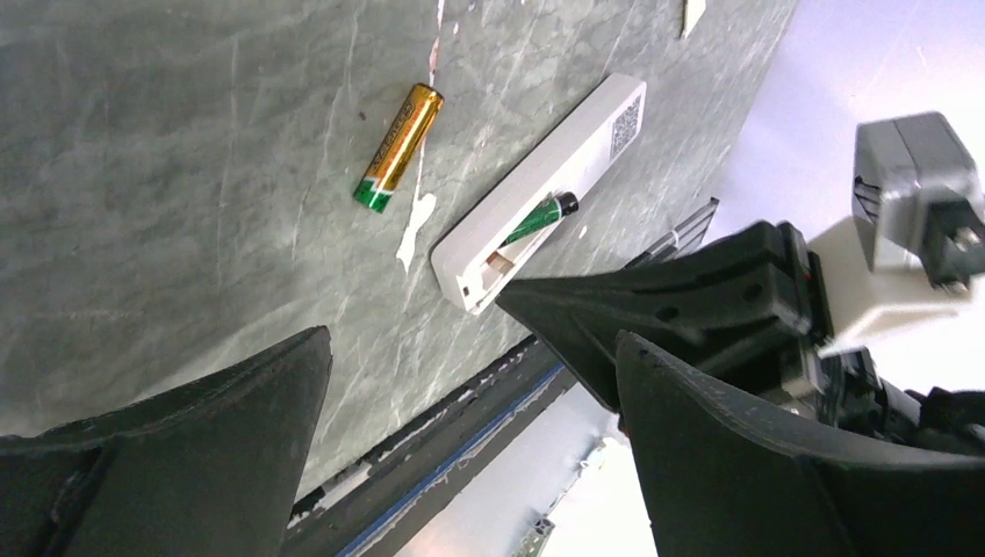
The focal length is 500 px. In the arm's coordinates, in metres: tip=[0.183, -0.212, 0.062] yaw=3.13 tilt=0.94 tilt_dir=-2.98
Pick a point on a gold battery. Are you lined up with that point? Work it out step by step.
Gold battery: pixel (422, 105)
Going straight down, the gripper lands at: (346, 265)
Error right in the picture ≈ 0.032 m
Error up in the picture ≈ 0.049 m
Picture right, in the arm's axes = (cos(yaw), sin(yaw)) = (cos(3.13), sin(3.13)) = (-1.000, 0.012)
Picture up, in the arm's axes = (-sin(yaw), cos(yaw)) = (-0.012, -1.000)
Move = error right × picture right + error up × picture up = 0.032 × (-1.000, 0.012) + 0.049 × (-0.012, -1.000) = (-0.033, -0.049) m
Target = tip + move = (0.183, -0.212) + (-0.033, -0.049) = (0.150, -0.261) m
Distance to move = √((-0.033)² + (-0.049)²) = 0.059 m
Lined up (within 0.02 m)? 0.059 ≥ 0.02, so no
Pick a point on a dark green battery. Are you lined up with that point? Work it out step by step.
Dark green battery: pixel (559, 205)
Going straight down, the gripper lands at: (346, 265)
Error right in the picture ≈ 0.099 m
Error up in the picture ≈ -0.018 m (measured in the arm's xy plane; from this camera angle, the point appears above the landing spot)
Picture right, in the arm's axes = (cos(yaw), sin(yaw)) = (cos(3.13), sin(3.13)) = (-1.000, 0.012)
Picture up, in the arm's axes = (-sin(yaw), cos(yaw)) = (-0.012, -1.000)
Move = error right × picture right + error up × picture up = 0.099 × (-1.000, 0.012) + (-0.018) × (-0.012, -1.000) = (-0.099, 0.019) m
Target = tip + move = (0.183, -0.212) + (-0.099, 0.019) = (0.084, -0.193) m
Distance to move = √((-0.099)² + 0.019²) = 0.101 m
Lined up (within 0.02 m)? 0.101 ≥ 0.02, so no
